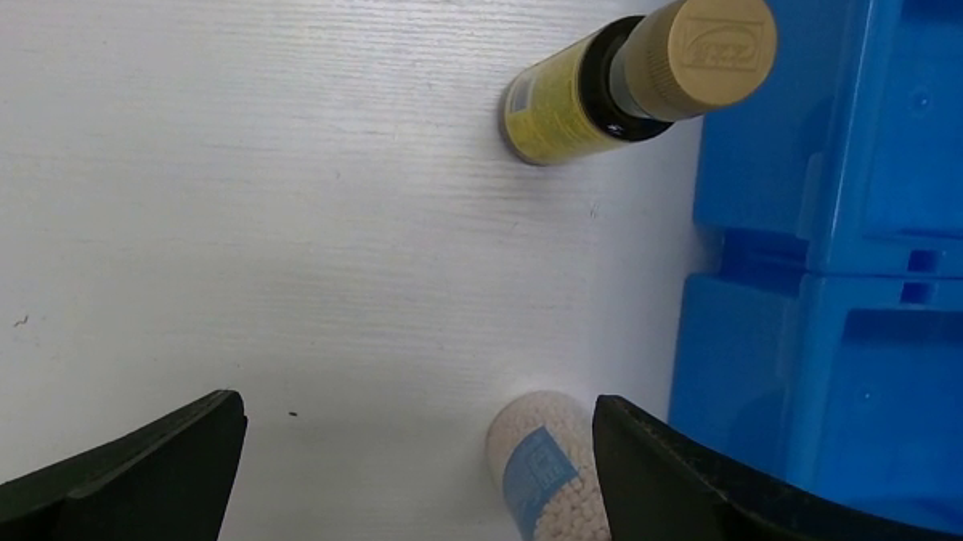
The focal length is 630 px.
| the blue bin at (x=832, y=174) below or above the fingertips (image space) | Above. |
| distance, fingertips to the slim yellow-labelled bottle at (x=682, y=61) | 10.1 cm. |
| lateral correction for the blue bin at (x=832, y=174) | Right. |
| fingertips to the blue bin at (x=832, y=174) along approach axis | 9.0 cm. |
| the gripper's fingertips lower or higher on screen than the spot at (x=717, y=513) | Higher. |
